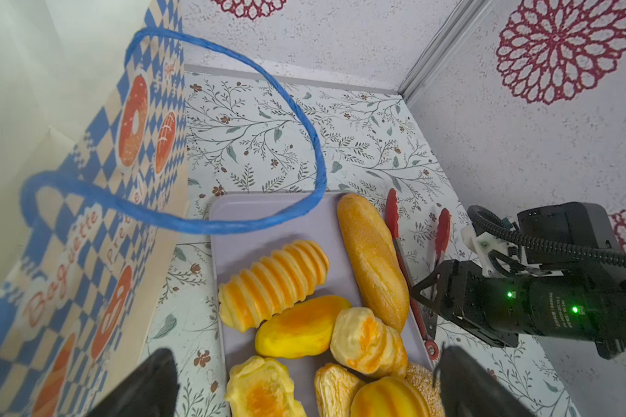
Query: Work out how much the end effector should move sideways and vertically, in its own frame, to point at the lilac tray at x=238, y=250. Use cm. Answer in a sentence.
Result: To line the gripper up with the lilac tray at x=238, y=250 in its own frame, it should move 9.2 cm to the left and 15.9 cm down.
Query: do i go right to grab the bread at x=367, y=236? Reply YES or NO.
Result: YES
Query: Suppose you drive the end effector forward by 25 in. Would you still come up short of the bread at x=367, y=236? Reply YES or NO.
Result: NO
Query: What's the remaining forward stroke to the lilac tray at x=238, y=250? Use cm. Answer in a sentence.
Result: To be level with the lilac tray at x=238, y=250, the gripper must still advance 26.7 cm.
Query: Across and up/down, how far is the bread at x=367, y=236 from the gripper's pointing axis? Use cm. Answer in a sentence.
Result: The in-plane displacement from the gripper axis to the bread at x=367, y=236 amounts to 8.2 cm to the right and 16.3 cm down.
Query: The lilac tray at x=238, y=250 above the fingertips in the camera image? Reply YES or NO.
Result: YES.
